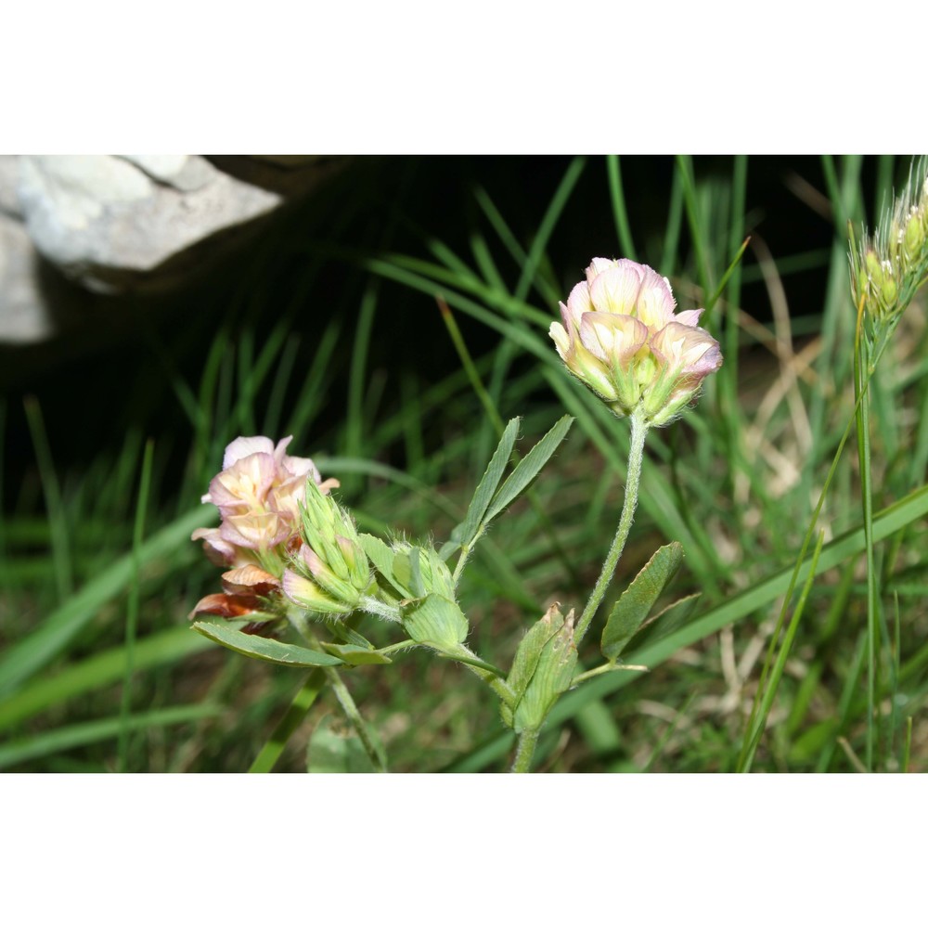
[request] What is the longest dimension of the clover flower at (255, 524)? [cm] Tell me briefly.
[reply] Roughly 2.0 centimeters at its longest.
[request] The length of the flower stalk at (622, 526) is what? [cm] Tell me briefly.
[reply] 2.5 centimeters end to end.
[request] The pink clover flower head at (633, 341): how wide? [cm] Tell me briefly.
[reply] About 1.7 centimeters.
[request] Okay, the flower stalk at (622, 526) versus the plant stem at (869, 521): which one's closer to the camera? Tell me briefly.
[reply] Closer: the flower stalk
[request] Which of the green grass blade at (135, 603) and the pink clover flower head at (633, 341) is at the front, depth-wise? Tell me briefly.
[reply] Looks like the pink clover flower head.
